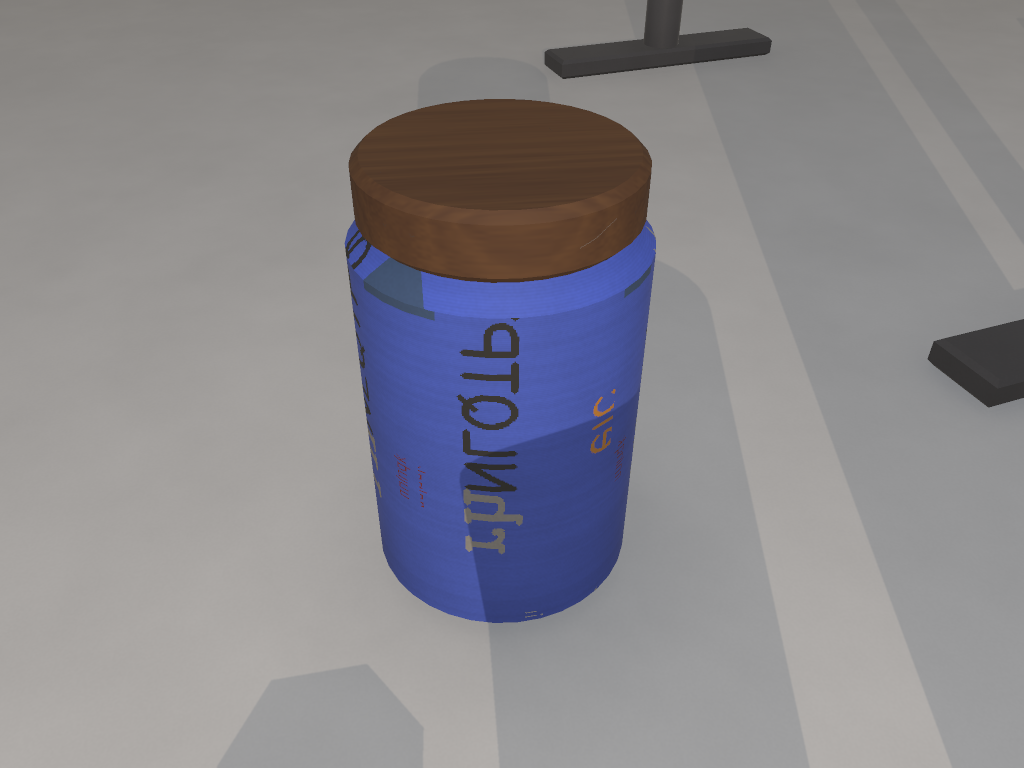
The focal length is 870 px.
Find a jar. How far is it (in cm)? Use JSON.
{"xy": [501, 346], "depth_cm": 16.9}
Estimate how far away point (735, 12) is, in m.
0.711
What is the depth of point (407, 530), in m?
0.212
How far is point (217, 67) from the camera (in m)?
0.592
